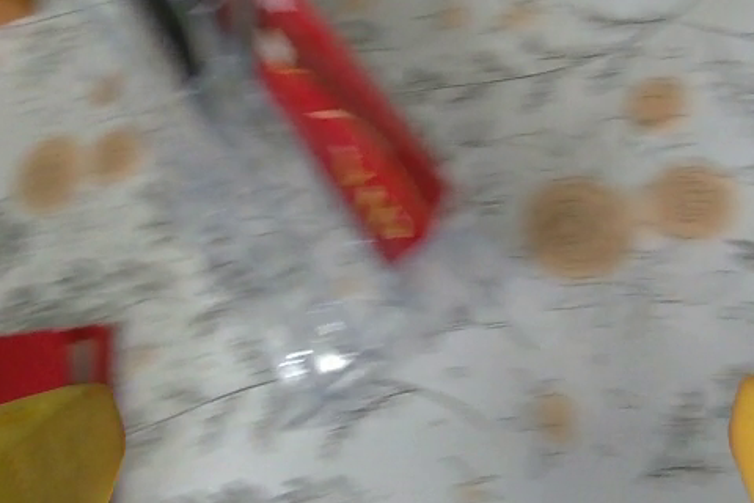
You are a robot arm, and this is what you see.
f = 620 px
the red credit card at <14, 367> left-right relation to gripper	Left.
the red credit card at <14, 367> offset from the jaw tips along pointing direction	0.14 m.
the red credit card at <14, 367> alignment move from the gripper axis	Left: 0.18 m, down: 0.12 m.
